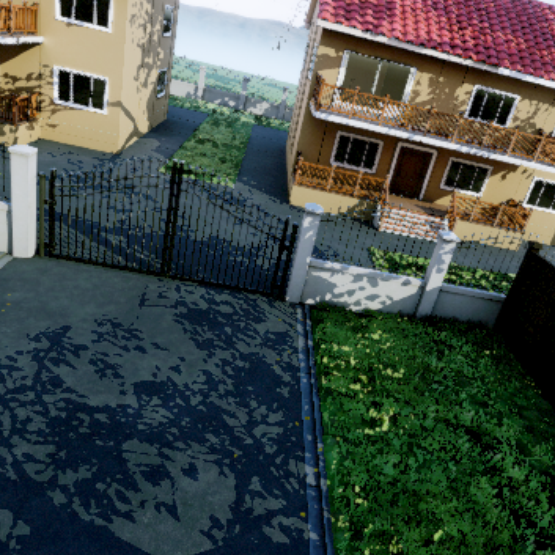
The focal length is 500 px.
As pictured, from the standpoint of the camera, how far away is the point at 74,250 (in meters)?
12.9

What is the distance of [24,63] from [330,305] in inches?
618

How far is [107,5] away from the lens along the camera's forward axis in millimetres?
18952

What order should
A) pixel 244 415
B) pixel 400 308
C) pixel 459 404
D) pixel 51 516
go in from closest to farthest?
1. pixel 51 516
2. pixel 244 415
3. pixel 459 404
4. pixel 400 308

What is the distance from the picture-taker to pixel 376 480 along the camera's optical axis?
782 centimetres

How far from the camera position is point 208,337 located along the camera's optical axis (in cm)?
1051

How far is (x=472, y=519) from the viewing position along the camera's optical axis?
24.0 ft

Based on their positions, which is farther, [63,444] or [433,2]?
[433,2]

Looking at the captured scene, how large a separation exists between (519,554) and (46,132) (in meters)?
21.2

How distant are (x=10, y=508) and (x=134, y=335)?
405 centimetres

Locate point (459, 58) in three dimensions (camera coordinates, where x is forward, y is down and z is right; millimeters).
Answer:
(18828, -8420, 7077)

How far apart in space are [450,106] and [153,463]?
60.3ft

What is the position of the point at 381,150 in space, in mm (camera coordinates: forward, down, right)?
(20974, -5389, 4457)

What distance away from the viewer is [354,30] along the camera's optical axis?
18.5m

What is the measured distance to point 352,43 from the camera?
63.2ft

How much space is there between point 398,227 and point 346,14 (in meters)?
8.26

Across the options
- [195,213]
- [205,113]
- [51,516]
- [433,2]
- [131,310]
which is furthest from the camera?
[205,113]

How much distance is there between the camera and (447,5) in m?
20.7

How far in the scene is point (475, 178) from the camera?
2148cm

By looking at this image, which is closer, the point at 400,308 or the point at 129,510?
the point at 129,510

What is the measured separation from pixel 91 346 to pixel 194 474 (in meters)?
3.46

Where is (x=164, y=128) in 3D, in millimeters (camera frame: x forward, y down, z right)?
(27650, -8043, -5974)

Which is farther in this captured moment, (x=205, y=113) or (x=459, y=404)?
(x=205, y=113)
